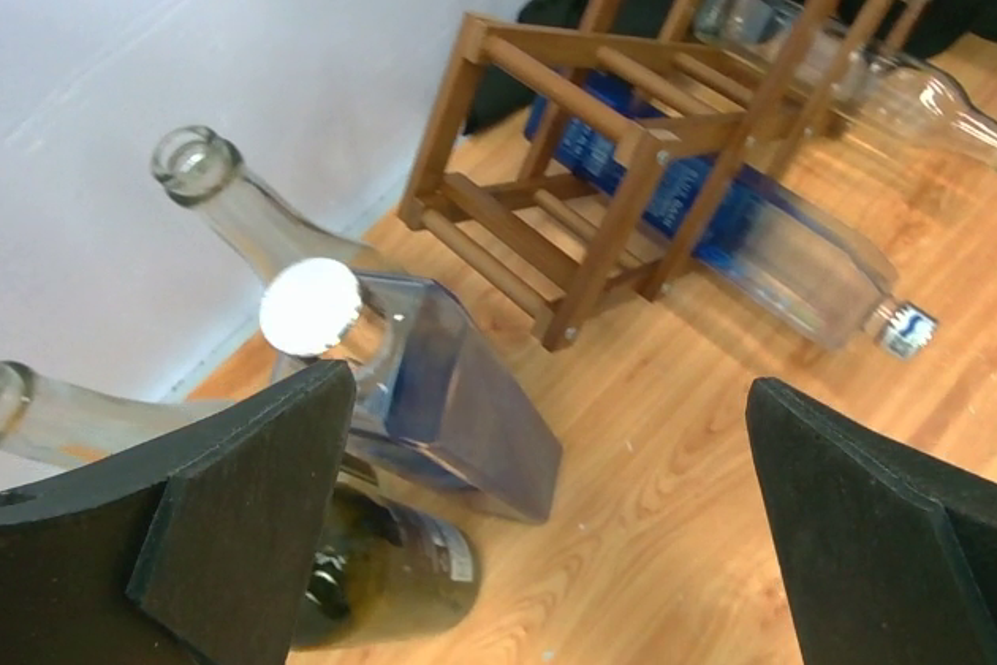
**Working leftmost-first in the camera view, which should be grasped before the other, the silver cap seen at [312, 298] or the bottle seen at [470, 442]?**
the silver cap

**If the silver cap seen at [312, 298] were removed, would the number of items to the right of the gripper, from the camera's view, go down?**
no

